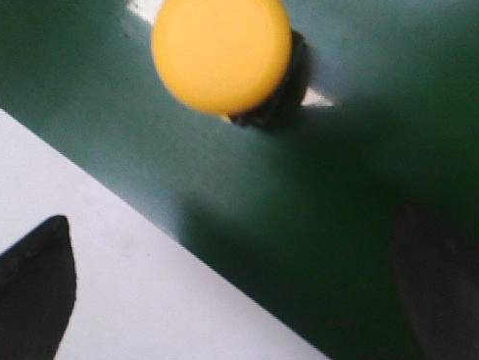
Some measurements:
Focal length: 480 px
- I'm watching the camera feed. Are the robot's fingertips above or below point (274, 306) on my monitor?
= above
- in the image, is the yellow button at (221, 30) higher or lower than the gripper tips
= higher
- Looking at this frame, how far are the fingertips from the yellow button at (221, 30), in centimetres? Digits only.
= 5.3
